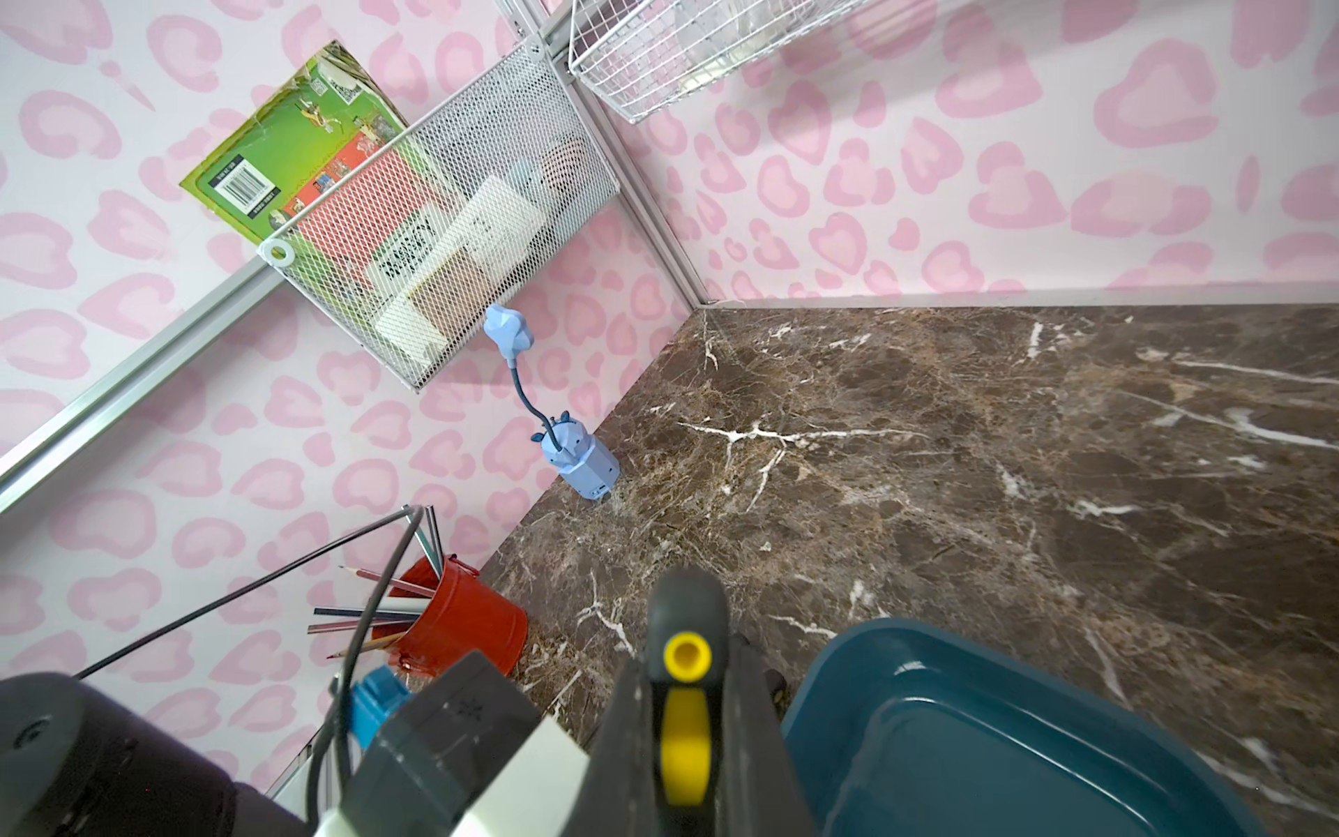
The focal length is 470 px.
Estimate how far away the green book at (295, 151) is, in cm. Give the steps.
True size ≈ 18.8 cm
Opposite edges: (223, 220), (372, 79)
Size in pixels = √((372 − 223)² + (220 − 79)²) = 205 px
Depth = focal length × true size ÷ size in pixels = 470 × 18.8 ÷ 205 = 43.1 cm
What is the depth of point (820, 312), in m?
0.58
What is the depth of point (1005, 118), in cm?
36.5
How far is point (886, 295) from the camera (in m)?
0.55
